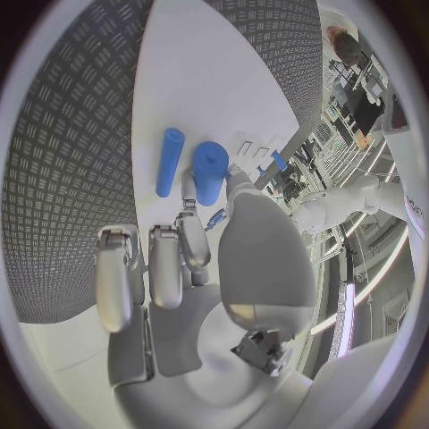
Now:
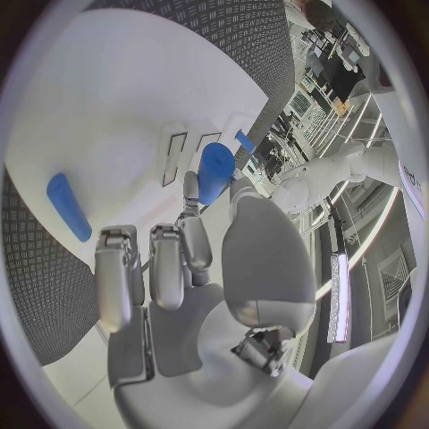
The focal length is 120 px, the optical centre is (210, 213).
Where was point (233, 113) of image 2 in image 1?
[275, 135]
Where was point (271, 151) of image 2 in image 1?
[291, 175]
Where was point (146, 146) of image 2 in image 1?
[225, 141]
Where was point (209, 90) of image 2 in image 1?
[268, 115]
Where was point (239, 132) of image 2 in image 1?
[274, 152]
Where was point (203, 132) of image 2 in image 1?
[260, 145]
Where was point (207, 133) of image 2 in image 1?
[262, 147]
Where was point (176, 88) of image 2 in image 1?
[254, 108]
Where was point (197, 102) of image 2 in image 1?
[259, 122]
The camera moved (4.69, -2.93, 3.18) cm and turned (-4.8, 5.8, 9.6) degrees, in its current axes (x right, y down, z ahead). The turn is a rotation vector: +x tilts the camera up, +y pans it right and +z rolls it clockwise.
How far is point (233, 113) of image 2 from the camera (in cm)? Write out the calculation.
Match in image 1: (275, 135)
Lens distortion: too large to triangulate
Depth by eye ≈ 16.2 cm
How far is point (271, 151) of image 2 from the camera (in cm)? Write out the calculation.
Match in image 1: (291, 175)
Lens distortion: too large to triangulate
Depth by eye ≈ 164.4 cm
